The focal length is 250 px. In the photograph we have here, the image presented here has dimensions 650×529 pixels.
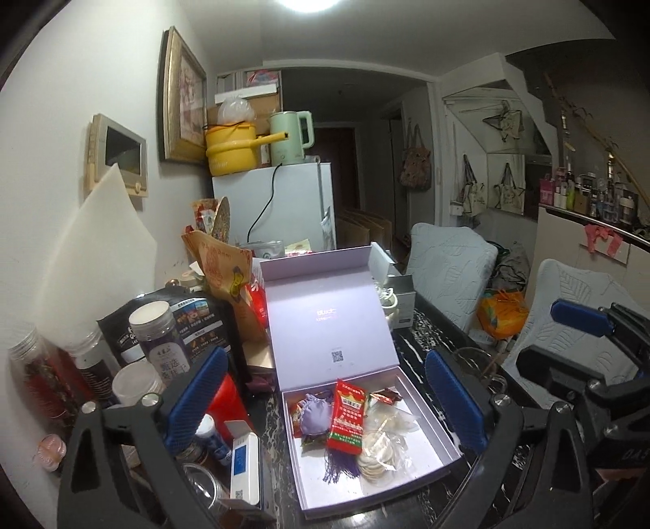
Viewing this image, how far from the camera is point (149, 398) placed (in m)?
0.06

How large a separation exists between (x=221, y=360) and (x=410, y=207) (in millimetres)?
2652

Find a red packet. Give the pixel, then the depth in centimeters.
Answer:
(345, 419), 33.0 centimeters

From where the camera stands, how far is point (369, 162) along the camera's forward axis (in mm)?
3392

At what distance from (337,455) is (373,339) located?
221 mm

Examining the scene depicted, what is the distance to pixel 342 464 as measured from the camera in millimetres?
293

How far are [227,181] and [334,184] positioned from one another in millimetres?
3073

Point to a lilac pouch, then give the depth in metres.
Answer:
[313,415], 0.335 metres

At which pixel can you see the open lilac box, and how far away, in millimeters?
[431,431], 312 millimeters

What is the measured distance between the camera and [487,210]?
1930 mm

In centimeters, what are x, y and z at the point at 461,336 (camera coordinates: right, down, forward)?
(35.8, 15.7, 56.4)

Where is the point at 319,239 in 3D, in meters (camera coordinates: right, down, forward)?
(-0.018, -0.160, 1.092)

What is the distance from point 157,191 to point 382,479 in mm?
827

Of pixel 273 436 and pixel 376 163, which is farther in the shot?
pixel 376 163

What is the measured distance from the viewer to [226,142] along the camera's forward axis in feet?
2.69

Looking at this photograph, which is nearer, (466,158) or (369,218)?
(369,218)

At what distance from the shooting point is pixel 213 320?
37.4 cm

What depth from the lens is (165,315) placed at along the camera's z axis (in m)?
0.24

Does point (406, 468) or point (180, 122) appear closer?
point (406, 468)

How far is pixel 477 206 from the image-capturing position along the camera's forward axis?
1.83 m
